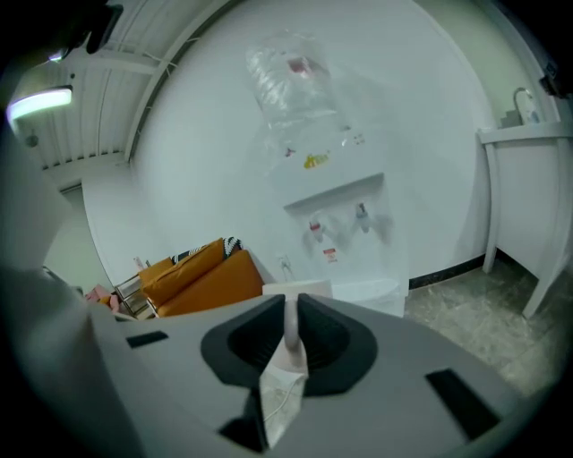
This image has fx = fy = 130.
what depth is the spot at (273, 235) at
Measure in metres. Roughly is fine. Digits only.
0.85
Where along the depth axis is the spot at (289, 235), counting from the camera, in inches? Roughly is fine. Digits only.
32
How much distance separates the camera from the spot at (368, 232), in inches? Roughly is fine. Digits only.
12
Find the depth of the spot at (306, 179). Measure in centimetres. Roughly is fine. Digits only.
29
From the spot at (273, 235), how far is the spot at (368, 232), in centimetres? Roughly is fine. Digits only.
62
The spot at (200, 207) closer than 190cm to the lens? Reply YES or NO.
YES
